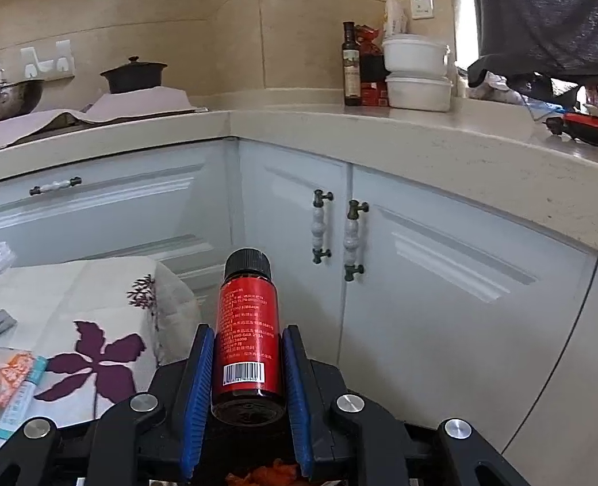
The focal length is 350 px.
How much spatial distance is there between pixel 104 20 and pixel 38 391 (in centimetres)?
124.7

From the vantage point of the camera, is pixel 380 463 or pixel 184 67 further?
pixel 184 67

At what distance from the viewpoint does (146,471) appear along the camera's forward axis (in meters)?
0.059

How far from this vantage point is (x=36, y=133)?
0.588m

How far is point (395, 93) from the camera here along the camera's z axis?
830 millimetres

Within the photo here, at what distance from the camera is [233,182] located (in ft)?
2.697

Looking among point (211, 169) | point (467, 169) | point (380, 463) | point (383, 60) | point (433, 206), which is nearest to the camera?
point (380, 463)

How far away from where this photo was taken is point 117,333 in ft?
0.986

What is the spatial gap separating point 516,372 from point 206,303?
75.9 cm

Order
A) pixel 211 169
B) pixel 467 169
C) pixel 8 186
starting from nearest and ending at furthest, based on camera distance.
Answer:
pixel 467 169
pixel 8 186
pixel 211 169

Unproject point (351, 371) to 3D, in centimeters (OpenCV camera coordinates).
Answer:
(9.5, 21.9, 58.1)

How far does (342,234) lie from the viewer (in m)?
0.523

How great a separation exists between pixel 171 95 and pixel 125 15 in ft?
1.722

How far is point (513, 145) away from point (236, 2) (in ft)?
3.083

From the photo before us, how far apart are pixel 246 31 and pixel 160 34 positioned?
1.459ft

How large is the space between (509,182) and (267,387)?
0.258 meters

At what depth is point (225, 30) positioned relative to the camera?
96.4 cm

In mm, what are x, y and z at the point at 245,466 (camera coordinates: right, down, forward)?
(-73, 347, 468)

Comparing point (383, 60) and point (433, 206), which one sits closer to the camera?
point (433, 206)

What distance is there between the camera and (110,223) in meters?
0.695

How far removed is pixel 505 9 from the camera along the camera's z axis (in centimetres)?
67.7

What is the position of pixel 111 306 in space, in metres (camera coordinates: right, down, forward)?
(-0.203, 0.070, 0.344)

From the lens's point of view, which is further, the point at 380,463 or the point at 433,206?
the point at 433,206
